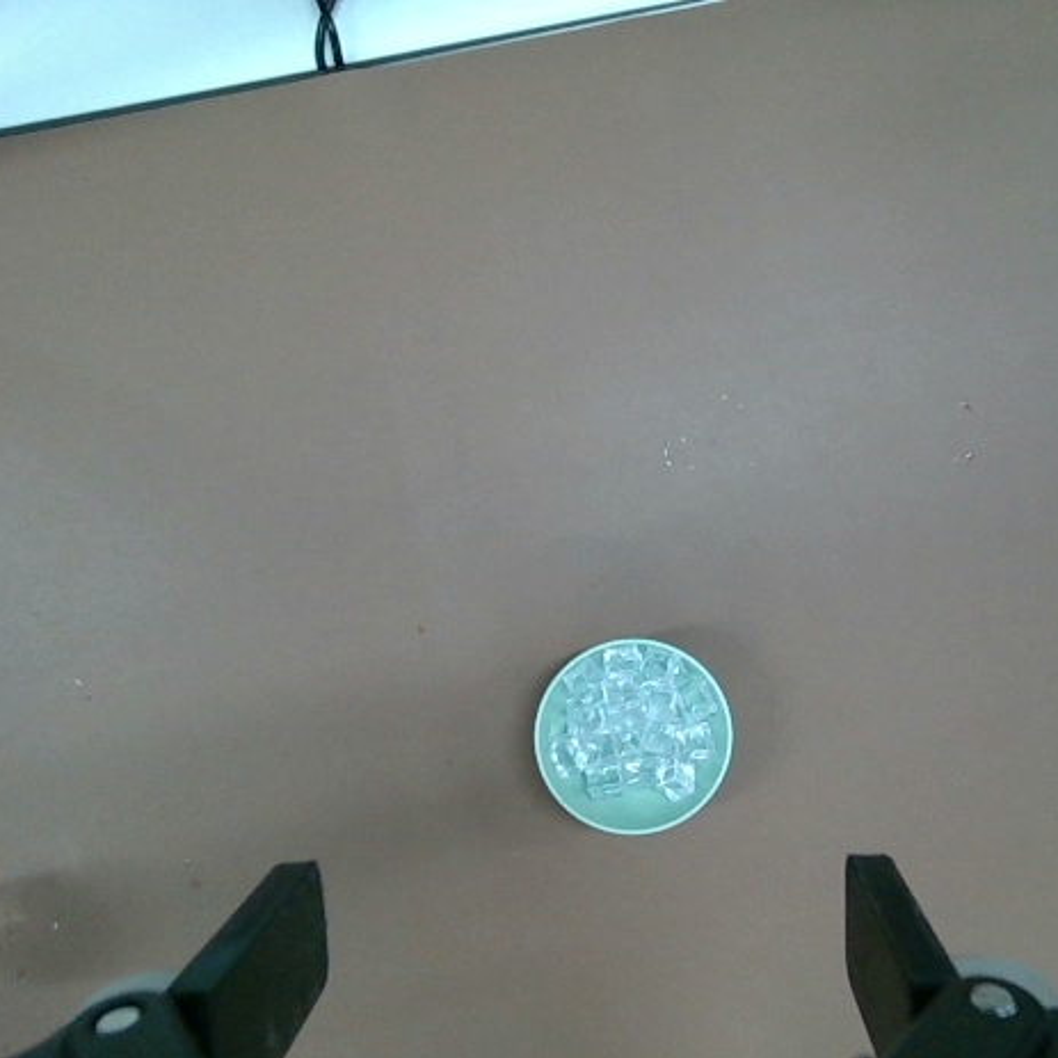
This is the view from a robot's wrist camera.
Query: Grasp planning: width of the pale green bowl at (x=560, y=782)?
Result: It measures about 134 mm.
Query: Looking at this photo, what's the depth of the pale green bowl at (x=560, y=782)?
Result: About 606 mm.
